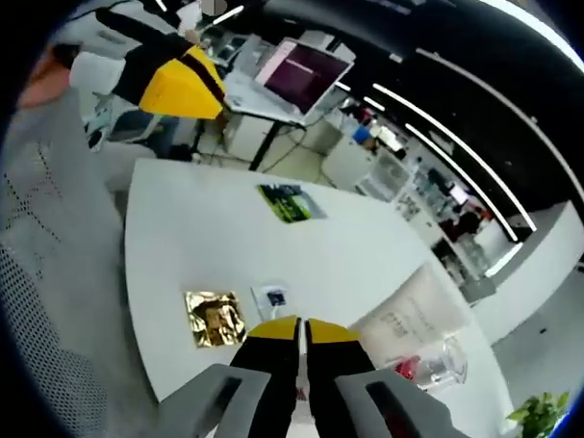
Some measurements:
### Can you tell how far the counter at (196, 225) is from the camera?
approx. 27.8 cm

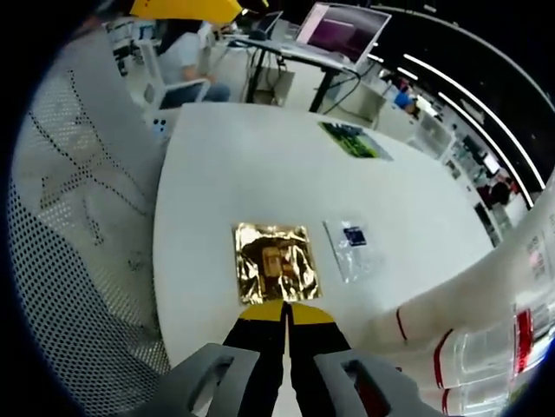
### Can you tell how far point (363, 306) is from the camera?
approx. 14.0 cm

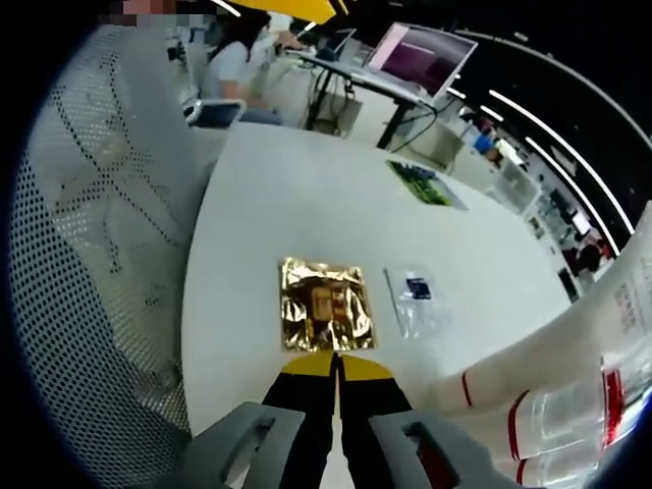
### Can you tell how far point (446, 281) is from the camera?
approx. 20.9 cm

